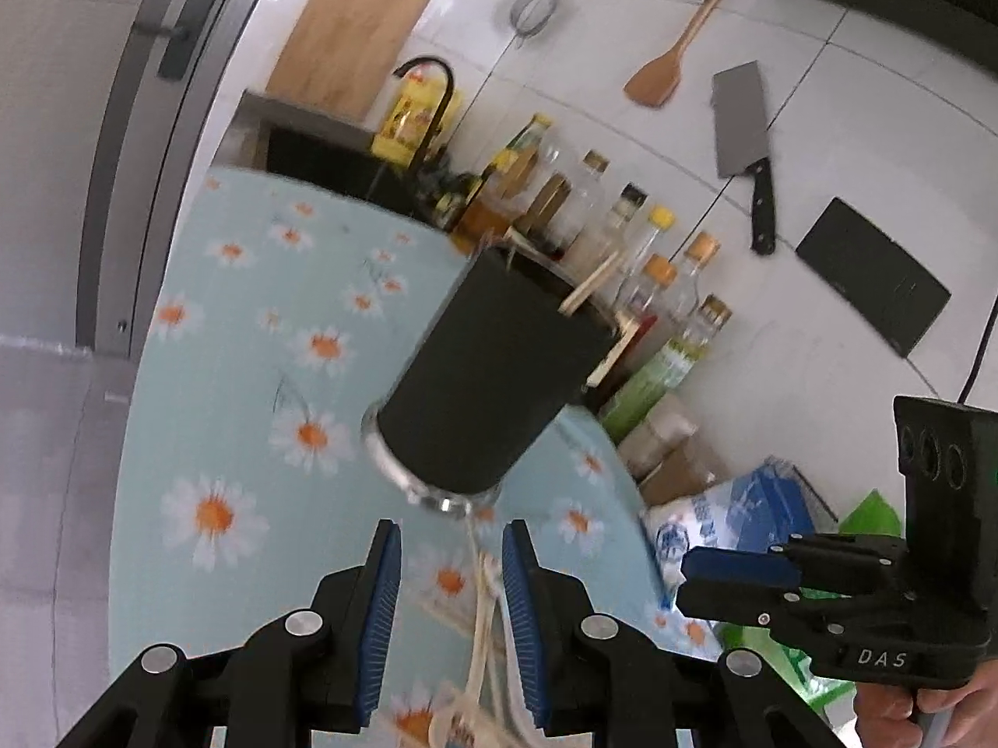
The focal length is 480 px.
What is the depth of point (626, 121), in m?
0.625
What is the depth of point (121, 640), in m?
0.163
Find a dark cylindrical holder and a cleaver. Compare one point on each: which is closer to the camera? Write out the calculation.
Dark cylindrical holder: pixel (497, 364), depth: about 26.9 cm
Cleaver: pixel (739, 108), depth: about 44.6 cm
Depths: 26.9 < 44.6
Closer: dark cylindrical holder
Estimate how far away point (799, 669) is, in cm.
30.6
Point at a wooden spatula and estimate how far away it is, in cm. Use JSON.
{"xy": [653, 83], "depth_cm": 56.3}
